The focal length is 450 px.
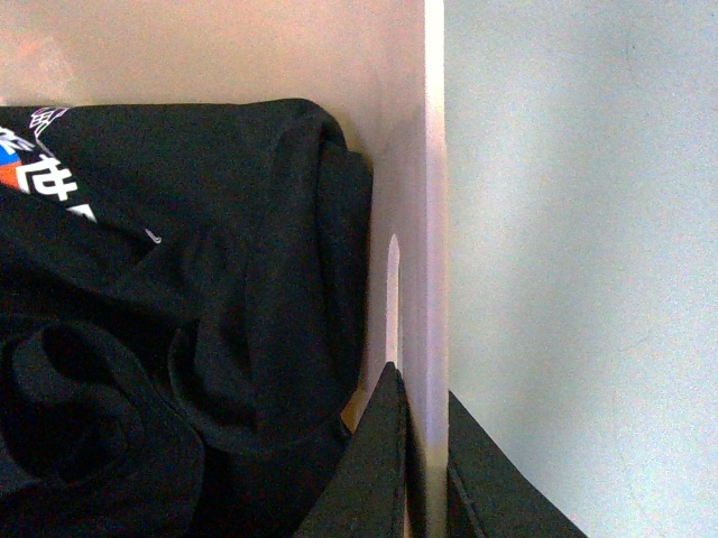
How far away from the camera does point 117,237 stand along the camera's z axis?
0.760 feet

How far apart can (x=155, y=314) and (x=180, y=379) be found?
5.2 centimetres

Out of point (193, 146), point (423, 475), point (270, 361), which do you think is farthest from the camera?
point (193, 146)

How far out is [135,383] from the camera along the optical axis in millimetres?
217

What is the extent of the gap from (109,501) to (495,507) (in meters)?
0.221

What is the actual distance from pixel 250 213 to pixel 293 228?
1.81 inches

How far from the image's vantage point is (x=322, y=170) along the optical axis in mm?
186

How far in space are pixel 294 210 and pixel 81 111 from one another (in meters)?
0.137

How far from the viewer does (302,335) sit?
0.564 ft

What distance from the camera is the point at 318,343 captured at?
17.4cm

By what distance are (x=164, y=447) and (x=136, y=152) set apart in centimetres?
14.4

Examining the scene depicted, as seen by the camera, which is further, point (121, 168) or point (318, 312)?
point (121, 168)

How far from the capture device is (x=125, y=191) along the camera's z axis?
0.223 m

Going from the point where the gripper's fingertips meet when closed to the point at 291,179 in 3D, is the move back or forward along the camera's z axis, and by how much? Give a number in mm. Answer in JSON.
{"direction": "forward", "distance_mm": 78}

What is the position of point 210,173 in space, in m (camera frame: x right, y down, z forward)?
(-0.071, -0.048, 0.212)

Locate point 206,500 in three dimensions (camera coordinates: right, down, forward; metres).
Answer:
(-0.076, 0.113, 0.221)

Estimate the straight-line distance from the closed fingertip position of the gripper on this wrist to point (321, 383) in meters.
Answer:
0.081

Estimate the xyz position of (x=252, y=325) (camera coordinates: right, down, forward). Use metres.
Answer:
(-0.042, 0.020, 0.175)

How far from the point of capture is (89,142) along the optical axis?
0.219 meters

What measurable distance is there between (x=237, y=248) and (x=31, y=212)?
0.364 ft

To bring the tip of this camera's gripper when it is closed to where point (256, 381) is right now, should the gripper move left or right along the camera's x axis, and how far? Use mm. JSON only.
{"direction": "left", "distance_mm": 48}

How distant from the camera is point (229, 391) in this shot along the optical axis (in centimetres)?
18.9

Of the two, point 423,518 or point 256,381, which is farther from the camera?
point 256,381

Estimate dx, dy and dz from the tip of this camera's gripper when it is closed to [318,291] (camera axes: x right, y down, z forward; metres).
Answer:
(-0.024, -0.016, 0.076)

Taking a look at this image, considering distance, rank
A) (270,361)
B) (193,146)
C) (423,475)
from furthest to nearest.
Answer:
(193,146) → (270,361) → (423,475)

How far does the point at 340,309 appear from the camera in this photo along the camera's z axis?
0.187m

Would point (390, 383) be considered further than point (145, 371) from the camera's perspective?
No
